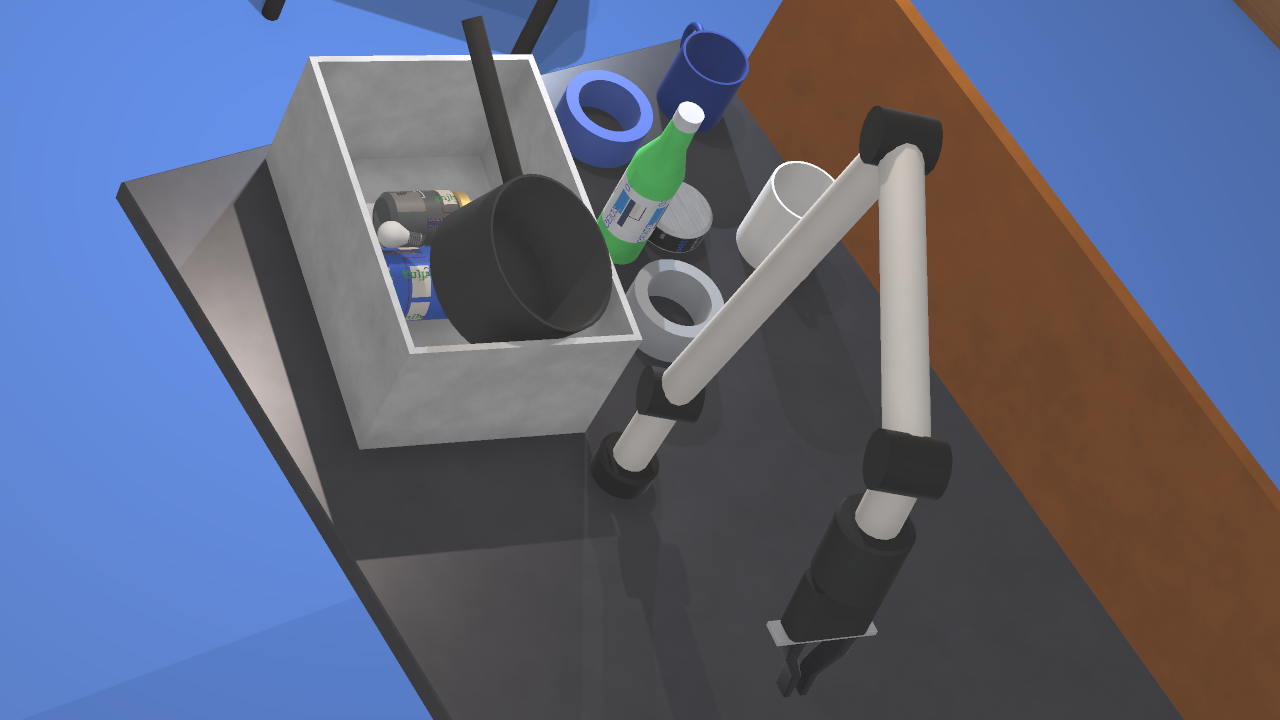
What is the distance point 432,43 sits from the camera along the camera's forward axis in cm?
468.8

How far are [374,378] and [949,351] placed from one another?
34.71 inches

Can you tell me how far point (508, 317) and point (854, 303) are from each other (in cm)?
58.2

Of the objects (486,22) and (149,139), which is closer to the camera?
(149,139)

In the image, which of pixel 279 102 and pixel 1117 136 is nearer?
pixel 279 102

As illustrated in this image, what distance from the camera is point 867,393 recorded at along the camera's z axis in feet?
11.079

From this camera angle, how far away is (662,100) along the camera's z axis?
3516 mm

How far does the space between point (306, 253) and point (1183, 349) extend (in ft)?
7.027

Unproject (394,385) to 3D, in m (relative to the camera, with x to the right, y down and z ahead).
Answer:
(-0.244, 0.025, 2.985)

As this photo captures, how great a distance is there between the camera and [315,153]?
312.8 centimetres

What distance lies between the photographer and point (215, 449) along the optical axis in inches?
160.78

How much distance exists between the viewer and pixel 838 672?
312.9cm

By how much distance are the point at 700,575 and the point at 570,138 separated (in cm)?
56.9

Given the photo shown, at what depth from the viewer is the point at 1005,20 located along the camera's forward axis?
5234 millimetres

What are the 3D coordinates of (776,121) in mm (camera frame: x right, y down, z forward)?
(171, -300, 3770)

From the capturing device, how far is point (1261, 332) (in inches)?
196.97

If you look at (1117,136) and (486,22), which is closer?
(486,22)
